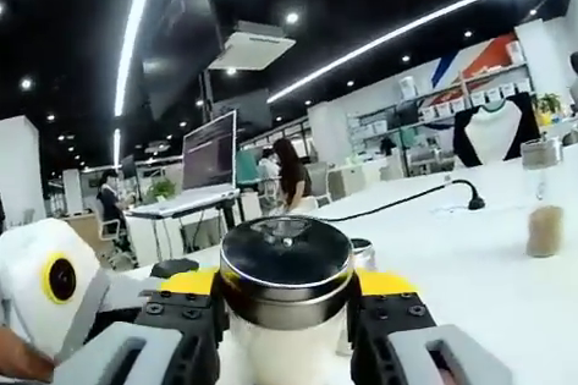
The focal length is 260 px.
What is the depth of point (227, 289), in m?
0.092
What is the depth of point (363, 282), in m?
0.090
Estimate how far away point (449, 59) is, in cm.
429.5
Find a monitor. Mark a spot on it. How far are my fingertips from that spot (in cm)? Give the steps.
Where the fingertips would meet: at (307, 261), depth: about 12.8 cm
Monitor: at (208, 146), depth: about 86.2 cm
Forward = object depth - fingertip depth = 86.2 - 12.8 = 73.4 cm
Right of the fingertips: about -27.5 cm
Down from the fingertips: about -8.7 cm
Straight-line distance = sqrt(forward^2 + right^2 + down^2) = sqrt(73.4^2 + (-27.5)^2 + (-8.7)^2) = 78.9 cm
